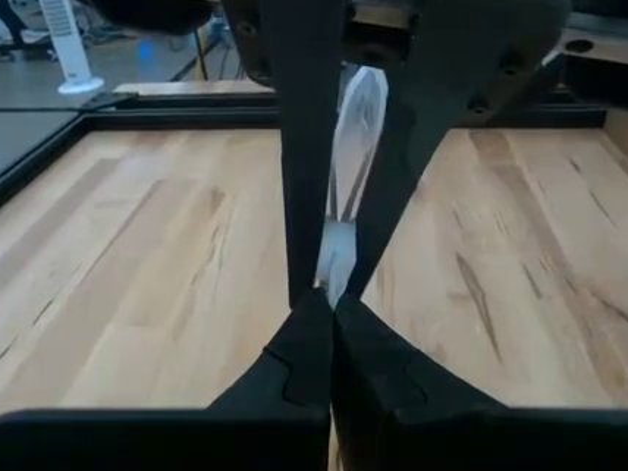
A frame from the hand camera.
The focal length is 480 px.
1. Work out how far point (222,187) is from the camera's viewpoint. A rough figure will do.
0.46 meters
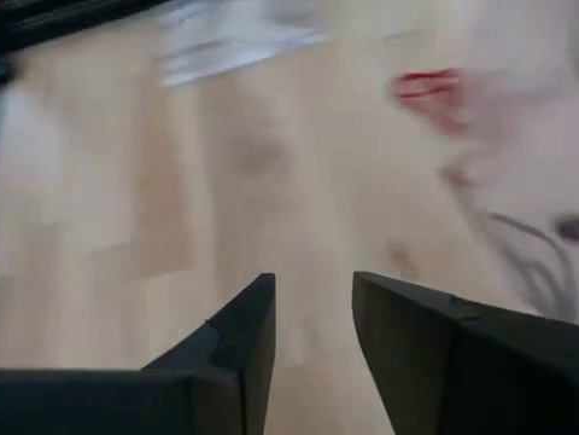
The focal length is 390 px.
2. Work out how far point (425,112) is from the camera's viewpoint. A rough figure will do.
0.31 meters
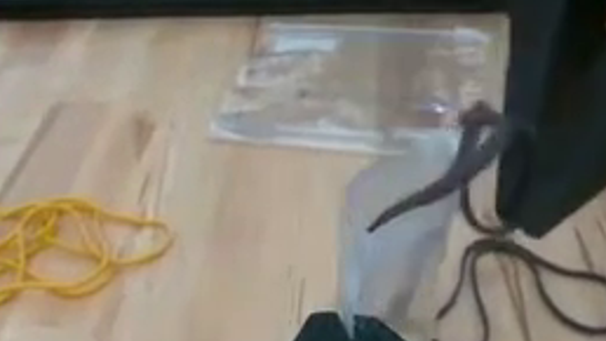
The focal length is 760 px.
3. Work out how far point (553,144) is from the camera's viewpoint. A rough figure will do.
0.18 meters
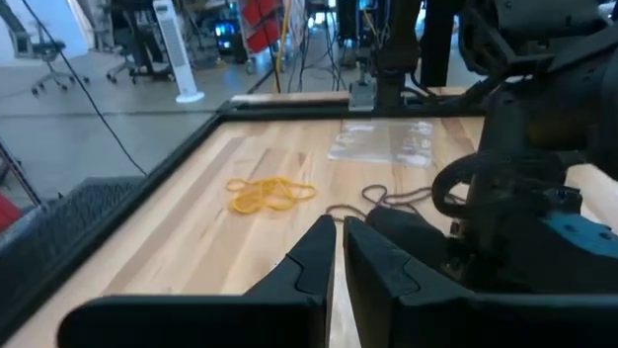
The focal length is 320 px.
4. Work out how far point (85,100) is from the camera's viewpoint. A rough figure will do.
3.79 meters
